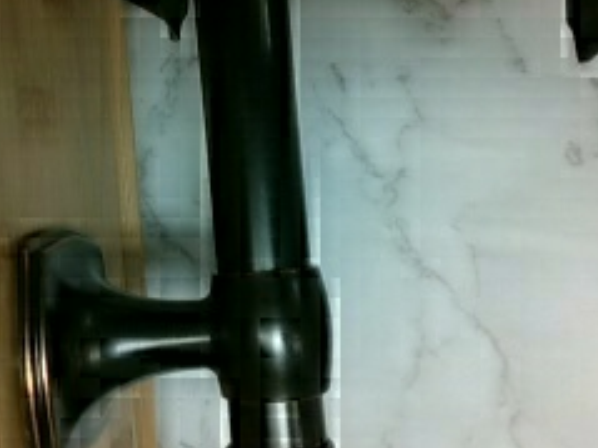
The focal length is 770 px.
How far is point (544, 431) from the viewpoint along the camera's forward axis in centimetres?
25.7

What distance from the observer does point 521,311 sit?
256 mm

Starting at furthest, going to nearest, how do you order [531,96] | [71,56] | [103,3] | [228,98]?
[531,96]
[103,3]
[71,56]
[228,98]

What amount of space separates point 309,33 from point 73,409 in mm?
149

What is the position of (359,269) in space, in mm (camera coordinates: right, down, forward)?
(19, 15, 257)

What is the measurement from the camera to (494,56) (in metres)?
0.254

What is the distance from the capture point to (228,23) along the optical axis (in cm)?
16.6

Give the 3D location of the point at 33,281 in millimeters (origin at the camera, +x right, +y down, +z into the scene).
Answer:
(-54, 12, 155)

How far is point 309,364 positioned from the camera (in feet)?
0.546

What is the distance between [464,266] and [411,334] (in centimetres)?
2.8

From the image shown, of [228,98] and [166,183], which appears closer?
[228,98]

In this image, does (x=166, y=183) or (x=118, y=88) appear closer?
(x=118, y=88)

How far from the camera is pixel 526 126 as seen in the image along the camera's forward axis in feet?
0.833

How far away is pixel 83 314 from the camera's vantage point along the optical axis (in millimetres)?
160

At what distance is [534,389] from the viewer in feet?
0.842

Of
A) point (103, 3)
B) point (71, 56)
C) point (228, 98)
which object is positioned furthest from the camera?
point (103, 3)

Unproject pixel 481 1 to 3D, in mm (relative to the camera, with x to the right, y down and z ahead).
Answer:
(58, -72, 253)

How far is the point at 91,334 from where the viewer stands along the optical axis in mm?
160

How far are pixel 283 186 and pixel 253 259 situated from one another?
17 millimetres

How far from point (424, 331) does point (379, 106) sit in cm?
7.5

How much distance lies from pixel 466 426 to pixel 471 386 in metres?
0.013

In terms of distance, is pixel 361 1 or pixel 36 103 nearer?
pixel 36 103

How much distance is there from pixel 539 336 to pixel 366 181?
73 millimetres
